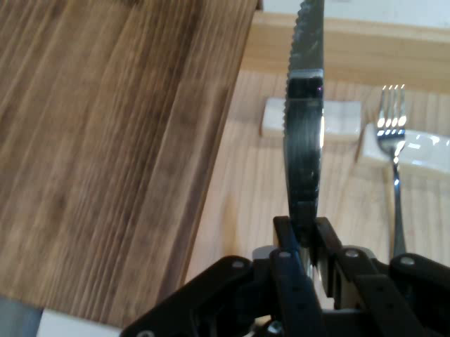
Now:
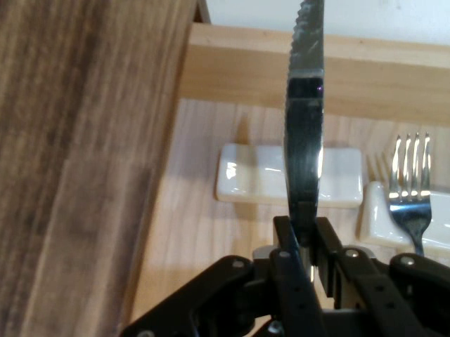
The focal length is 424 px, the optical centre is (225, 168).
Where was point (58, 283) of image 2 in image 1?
[173, 145]
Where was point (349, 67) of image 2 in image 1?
[352, 41]
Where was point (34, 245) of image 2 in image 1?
[160, 126]
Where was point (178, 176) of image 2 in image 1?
[235, 120]
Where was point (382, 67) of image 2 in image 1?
[373, 41]
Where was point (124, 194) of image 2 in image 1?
[212, 101]
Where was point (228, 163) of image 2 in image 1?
[270, 110]
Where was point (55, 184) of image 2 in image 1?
[172, 95]
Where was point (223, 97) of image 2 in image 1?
[269, 69]
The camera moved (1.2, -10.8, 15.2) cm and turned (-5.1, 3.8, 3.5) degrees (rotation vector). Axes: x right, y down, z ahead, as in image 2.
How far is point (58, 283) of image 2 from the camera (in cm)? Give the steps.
In image 1: (173, 145)
Lens distortion: small
Without the rotation = (173, 145) rotated by (5.1, -3.8, -3.5) degrees = (141, 111)
Shift in y = 111 − 283 = -172 px
Pixels from centre = 111 − 168 = -57 px
Depth = (focal length × move down − pixels from centre × move ahead) ÷ shift = (424 × (-10.8) − (-57) × 15.2) ÷ (-172) = (-4579.2 − (-866.4)) ÷ (-172) = -3712.8 ÷ (-172) = 21.6 cm
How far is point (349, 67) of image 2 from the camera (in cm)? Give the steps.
In image 1: (352, 41)
Lens distortion: small
Without the rotation = (352, 41) rotated by (5.1, -3.8, -3.5) degrees = (316, -6)
Shift in y = -6 − 67 = -73 px
Pixels from centre = -6 − 168 = -174 px
Depth = (focal length × move down − pixels from centre × move ahead) ÷ shift = (424 × (-10.8) − (-174) × 15.2) ÷ (-73) = (-4579.2 − (-2644.8)) ÷ (-73) = -1934.4 ÷ (-73) = 26.5 cm
